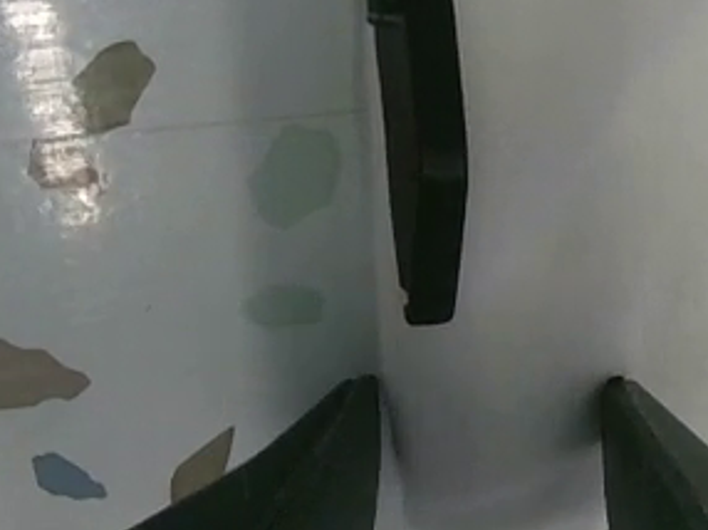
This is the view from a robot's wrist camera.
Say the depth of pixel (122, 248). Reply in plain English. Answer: The camera is separated from pixel (122, 248) by 14.3 cm.
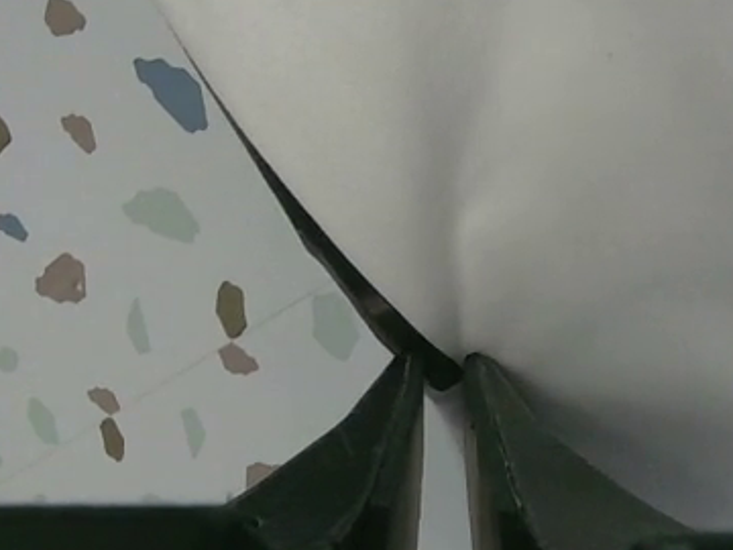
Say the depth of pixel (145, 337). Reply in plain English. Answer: The camera is separated from pixel (145, 337) by 19.9 cm.
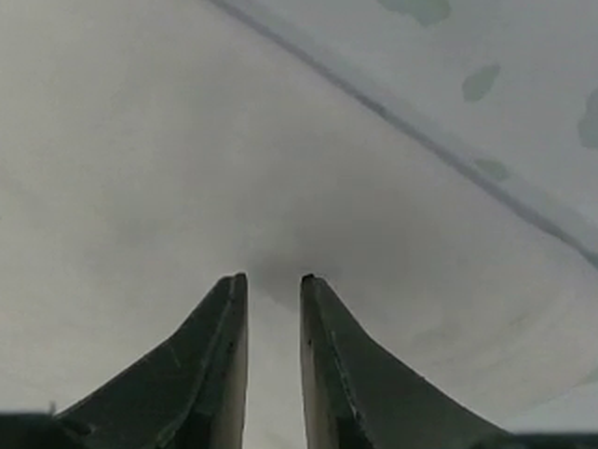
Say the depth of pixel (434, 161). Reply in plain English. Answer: The camera is separated from pixel (434, 161) by 15.0 cm.
